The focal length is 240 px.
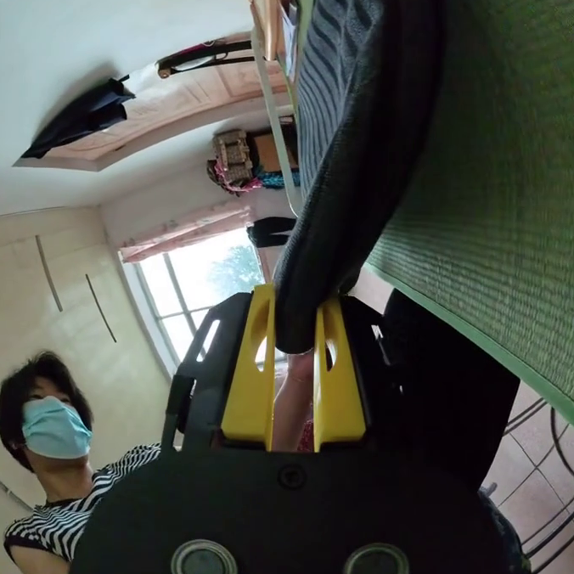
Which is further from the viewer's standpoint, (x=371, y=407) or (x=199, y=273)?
(x=199, y=273)

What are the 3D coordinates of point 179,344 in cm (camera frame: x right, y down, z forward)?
(-177.8, 93.4, 365.3)

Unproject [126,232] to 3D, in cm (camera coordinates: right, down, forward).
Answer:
(-219.7, -75.6, 281.8)

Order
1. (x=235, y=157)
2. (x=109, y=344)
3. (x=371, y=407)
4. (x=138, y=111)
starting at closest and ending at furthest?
(x=371, y=407), (x=138, y=111), (x=235, y=157), (x=109, y=344)

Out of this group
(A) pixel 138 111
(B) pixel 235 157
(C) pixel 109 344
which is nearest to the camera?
(A) pixel 138 111

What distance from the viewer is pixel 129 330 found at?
3019 mm

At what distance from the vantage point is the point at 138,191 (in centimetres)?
263.7

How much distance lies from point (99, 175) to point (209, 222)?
4.501ft

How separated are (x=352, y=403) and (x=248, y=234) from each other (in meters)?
2.938

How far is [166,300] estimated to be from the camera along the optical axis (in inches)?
133.52

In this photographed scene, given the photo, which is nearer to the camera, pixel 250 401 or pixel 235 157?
pixel 250 401

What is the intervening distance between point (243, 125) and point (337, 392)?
229.8 cm

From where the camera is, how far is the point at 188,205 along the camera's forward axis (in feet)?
8.911

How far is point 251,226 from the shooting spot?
2.847m

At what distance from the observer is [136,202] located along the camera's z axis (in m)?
2.684

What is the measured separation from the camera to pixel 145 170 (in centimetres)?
216.4

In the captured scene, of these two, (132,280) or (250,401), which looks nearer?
(250,401)

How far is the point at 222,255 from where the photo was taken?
313.9 centimetres

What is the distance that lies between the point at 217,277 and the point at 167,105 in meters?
2.320

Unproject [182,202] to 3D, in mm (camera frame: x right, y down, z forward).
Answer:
(-1290, -1045, 2705)

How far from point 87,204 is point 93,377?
7.158ft

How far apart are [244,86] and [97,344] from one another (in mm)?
3112

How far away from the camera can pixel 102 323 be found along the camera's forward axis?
2.546 meters
